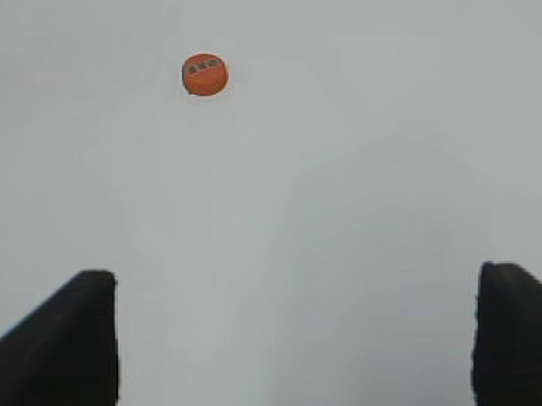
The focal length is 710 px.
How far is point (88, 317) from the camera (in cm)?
10.3
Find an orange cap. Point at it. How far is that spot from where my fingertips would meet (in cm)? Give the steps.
Where the fingertips would meet: pixel (301, 321), depth ≈ 12.1 cm
Orange cap: pixel (206, 74), depth ≈ 47.2 cm
Ahead = object depth - fingertip depth = 47.2 - 12.1 = 35.1 cm
Right of the fingertips ≈ -6.6 cm
Down from the fingertips ≈ -9.0 cm
Total distance = √(ahead² + right² + down²) = √(35.1² + (-6.6)² + (-9.0)²) = 36.8 cm
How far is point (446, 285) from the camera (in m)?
0.395
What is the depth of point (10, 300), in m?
0.384
